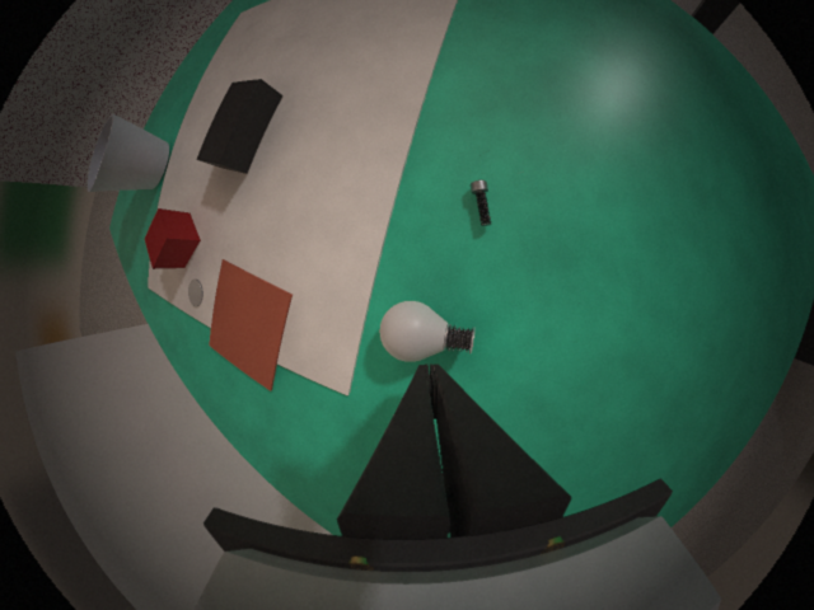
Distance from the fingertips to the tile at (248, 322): 13.9 cm.
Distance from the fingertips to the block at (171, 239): 21.6 cm.
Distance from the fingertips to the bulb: 2.1 cm.
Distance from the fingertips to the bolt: 9.2 cm.
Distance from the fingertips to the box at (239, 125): 20.2 cm.
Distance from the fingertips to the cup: 33.9 cm.
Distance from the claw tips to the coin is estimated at 21.2 cm.
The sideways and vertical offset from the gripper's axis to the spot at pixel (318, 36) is 8.4 cm left and 24.8 cm up.
